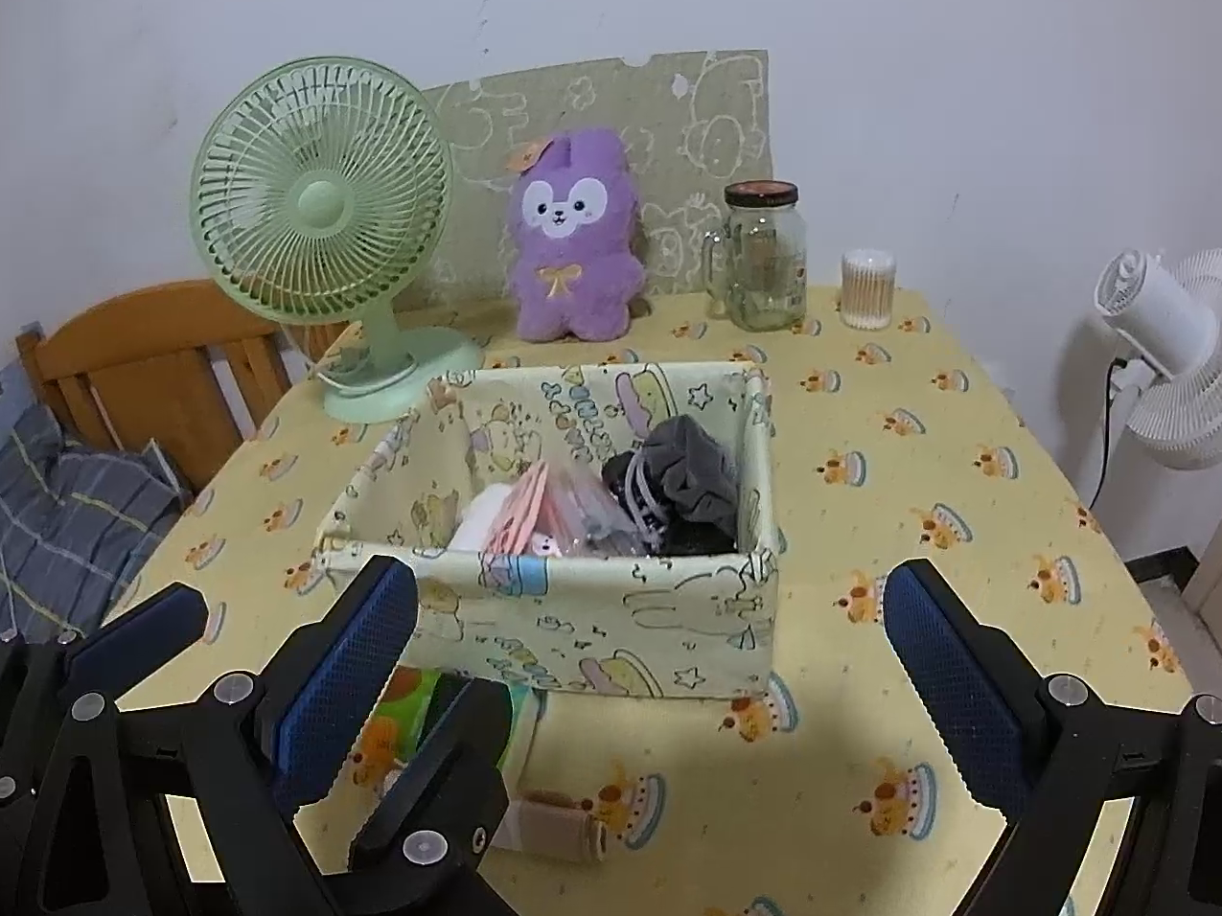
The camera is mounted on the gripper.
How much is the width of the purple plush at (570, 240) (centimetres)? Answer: 12.3 centimetres
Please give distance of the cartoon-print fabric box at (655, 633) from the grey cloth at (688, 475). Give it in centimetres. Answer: 8.9 centimetres
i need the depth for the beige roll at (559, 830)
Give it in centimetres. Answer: 17.9 centimetres
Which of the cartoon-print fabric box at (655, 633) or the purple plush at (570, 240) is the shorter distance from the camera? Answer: the cartoon-print fabric box
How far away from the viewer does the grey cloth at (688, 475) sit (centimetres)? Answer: 28.9 centimetres
